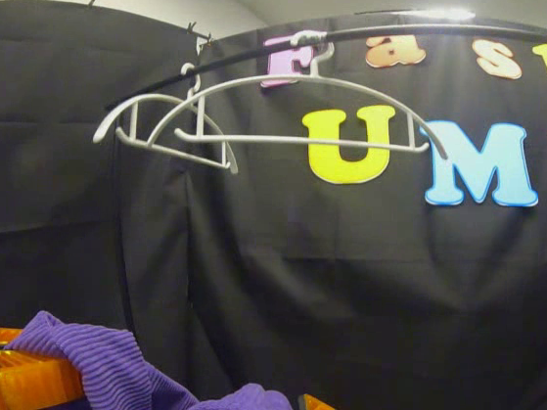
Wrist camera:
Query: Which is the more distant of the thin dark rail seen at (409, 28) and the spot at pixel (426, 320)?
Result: the spot at pixel (426, 320)
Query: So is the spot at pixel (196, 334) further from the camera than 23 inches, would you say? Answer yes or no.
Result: yes
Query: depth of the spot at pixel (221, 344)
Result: 44.5 inches
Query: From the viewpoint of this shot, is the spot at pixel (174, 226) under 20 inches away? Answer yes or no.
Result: no
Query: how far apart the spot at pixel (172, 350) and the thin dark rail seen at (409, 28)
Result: 54.2 inches
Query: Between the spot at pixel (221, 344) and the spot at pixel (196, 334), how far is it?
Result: 5.7 inches
